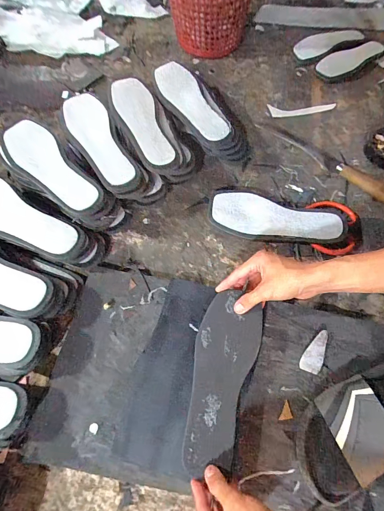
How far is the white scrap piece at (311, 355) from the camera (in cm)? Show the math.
Edges: (325, 329), (307, 372)
Actual size ≈ 7.3 cm
Size in pixels = √((325 - 307)² + (372 - 329)²) = 47 px
Focal length ≈ 300 px
Distance from the camera = focal length · actual size / size in pixels = 300 · 7.3 / 47 = 46.6 cm
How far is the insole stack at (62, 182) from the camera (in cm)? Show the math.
Edges: (7, 128), (109, 230)
Actual size ≈ 26.7 cm
Size in pixels = √((109 - 7)² + (230 - 128)²) = 144 px
Distance from the camera = focal length · actual size / size in pixels = 300 · 26.7 / 144 = 55.6 cm
